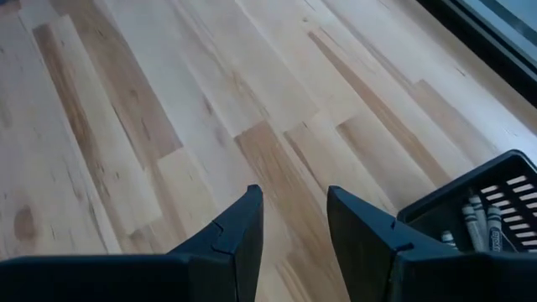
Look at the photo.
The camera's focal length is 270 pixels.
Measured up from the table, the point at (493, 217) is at 16 mm.
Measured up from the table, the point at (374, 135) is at 0 mm.
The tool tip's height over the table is 136 mm.
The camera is 245 mm above the table.
